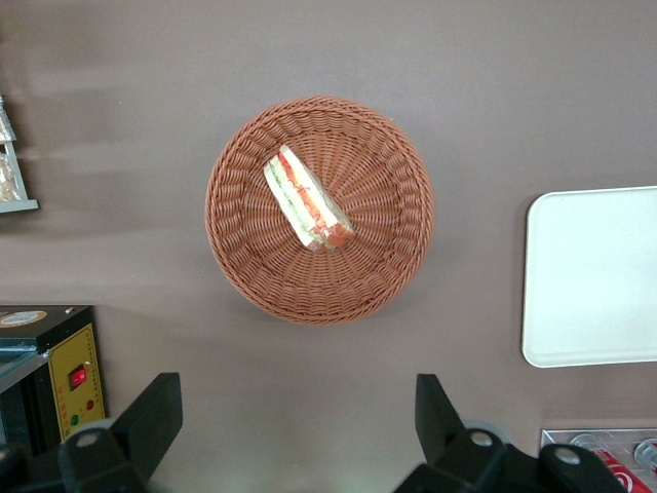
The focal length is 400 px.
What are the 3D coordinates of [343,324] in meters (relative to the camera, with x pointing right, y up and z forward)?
(0.018, -0.108, 0.600)

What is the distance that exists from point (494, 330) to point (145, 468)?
570 mm

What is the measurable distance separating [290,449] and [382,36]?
631 mm

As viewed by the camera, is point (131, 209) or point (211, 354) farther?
point (211, 354)

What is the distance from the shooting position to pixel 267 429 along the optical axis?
63.9cm

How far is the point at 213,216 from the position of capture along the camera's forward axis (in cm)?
51.2

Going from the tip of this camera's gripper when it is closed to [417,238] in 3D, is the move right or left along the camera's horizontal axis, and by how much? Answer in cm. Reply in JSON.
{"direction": "right", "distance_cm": 12.5}

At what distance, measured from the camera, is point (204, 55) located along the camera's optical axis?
52.4cm

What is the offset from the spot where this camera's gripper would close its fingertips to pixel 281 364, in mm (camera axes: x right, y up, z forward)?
(-64, -121, 451)

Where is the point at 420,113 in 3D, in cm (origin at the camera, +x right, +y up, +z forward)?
(12.0, 18.7, 53.6)

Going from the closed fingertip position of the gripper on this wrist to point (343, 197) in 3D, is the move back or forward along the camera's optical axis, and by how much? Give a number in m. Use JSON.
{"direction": "forward", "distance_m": 0.376}

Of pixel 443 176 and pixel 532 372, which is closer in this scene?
pixel 443 176

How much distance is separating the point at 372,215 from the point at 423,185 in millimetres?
85

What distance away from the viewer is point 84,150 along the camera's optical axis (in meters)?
0.550

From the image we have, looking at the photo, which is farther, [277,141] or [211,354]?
[211,354]

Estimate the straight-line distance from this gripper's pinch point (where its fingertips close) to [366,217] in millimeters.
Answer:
405

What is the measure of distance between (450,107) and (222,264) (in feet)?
1.215

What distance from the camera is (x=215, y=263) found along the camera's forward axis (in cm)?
58.2

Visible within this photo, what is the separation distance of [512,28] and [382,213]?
11.44 inches

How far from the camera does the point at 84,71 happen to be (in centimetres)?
52.9

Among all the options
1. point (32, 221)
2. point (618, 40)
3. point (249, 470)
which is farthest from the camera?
point (249, 470)

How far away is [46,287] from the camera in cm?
59.2

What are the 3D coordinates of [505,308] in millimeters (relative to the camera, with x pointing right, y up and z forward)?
(260, -85, 592)

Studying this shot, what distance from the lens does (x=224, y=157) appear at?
49.7 centimetres

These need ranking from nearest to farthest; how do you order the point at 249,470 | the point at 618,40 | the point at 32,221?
the point at 618,40 → the point at 32,221 → the point at 249,470

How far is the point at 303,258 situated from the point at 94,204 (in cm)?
30.8

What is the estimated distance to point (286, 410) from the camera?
2.072 ft
